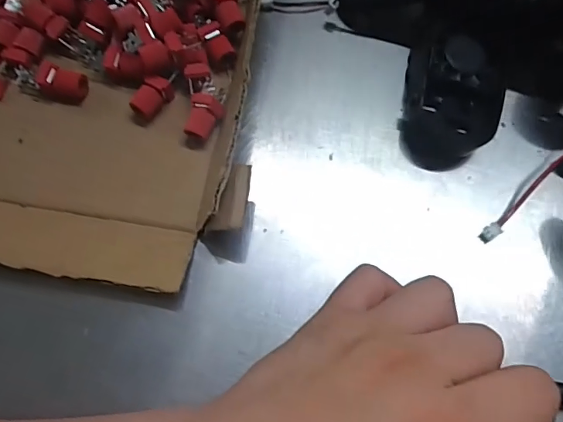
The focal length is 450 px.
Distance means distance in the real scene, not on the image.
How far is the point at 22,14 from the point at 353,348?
0.841 feet

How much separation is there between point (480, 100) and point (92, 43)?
219 millimetres

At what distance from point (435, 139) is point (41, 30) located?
229 mm

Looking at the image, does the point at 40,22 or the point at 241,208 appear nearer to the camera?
the point at 241,208

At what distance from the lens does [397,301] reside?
0.198 m

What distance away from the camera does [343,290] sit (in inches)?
7.99

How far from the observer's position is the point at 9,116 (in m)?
0.250

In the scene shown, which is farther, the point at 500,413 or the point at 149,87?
the point at 149,87

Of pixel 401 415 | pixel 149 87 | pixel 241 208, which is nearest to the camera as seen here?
pixel 401 415

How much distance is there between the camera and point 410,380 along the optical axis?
161mm

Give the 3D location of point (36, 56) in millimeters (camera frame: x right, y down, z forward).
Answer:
(-137, -86, 252)

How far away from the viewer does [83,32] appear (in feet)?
0.835

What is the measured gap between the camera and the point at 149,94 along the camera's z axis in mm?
247

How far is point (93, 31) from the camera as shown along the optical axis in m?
0.256

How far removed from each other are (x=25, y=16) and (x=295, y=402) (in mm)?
255

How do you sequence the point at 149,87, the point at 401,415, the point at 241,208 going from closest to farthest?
the point at 401,415 < the point at 241,208 < the point at 149,87

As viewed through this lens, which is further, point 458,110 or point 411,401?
point 458,110

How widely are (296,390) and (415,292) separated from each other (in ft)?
0.231

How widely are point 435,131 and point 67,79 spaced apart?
20.6 centimetres

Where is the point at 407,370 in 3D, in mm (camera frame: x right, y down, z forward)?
(45, 58, 164)

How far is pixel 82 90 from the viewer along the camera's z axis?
25.2cm

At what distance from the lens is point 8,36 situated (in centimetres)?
25.4

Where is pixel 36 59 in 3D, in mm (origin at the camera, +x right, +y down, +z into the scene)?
(-137, -85, 251)
